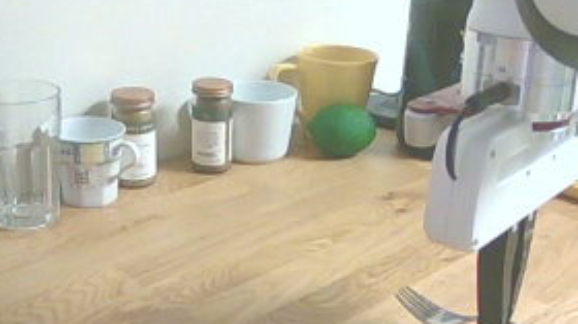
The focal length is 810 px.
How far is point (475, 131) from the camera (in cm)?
48.5
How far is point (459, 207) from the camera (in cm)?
49.1
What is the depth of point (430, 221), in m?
0.51
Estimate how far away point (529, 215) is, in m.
0.58
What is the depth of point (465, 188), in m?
0.49
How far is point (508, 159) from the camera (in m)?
0.51
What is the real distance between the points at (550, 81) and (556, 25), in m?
0.12
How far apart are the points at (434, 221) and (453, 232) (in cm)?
1.4
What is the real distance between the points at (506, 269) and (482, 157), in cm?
12.8
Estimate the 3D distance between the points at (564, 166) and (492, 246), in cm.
8.3
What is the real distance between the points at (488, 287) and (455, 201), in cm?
13.0
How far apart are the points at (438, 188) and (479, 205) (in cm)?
2.7
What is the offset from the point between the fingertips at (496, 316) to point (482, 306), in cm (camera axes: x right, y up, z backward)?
-1.2, 0.8, 0.5
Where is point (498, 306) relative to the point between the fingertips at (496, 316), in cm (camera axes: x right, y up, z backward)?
-0.3, 1.0, 1.6
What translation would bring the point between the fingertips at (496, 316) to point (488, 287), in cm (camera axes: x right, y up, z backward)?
-1.1, 2.3, 1.7
